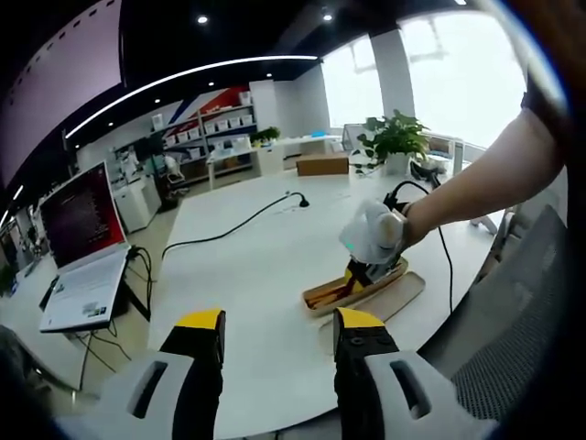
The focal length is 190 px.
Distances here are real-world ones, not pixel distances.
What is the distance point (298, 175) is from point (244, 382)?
3.419ft

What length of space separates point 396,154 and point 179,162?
555.1 cm

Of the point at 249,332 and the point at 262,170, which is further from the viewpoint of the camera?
the point at 262,170

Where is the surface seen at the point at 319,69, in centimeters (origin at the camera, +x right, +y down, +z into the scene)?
(84.0, -384.1, 371.6)

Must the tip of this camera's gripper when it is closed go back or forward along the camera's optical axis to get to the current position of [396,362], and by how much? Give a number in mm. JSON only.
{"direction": "back", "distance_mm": 74}

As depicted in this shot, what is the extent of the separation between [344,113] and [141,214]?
4.615 metres

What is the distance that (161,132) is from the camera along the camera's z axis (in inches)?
176.34

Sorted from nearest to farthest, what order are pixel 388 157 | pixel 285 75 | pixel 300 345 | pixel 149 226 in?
1. pixel 300 345
2. pixel 388 157
3. pixel 149 226
4. pixel 285 75

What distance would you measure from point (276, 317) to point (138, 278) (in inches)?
91.68

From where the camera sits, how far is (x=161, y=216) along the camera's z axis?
3346mm

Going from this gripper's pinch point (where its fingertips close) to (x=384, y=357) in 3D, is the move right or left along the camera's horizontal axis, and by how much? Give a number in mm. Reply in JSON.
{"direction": "right", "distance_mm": 41}

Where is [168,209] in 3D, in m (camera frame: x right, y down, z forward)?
(-2.522, -0.267, 3.640)

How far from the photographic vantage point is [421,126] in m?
0.744

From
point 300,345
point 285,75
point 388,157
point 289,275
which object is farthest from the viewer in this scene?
point 285,75

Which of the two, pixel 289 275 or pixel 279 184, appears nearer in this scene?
pixel 289 275

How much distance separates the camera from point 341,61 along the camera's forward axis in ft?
9.920

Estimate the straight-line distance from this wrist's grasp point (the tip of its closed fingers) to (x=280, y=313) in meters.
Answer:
0.243

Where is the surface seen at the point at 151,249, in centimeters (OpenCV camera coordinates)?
(-189.7, 39.4, 224.4)

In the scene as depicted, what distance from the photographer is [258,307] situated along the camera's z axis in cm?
35.4

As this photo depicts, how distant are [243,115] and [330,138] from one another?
3.156 metres

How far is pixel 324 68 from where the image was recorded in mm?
3576

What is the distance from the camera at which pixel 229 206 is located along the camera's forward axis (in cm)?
85.3

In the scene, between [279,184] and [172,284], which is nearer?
[172,284]

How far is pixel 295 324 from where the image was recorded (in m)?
0.309

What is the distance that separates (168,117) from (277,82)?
3.510 m

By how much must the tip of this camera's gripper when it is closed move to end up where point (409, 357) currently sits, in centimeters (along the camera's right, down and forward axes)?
(5.1, 0.3, -7.4)

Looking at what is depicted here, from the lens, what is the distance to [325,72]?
3633 mm
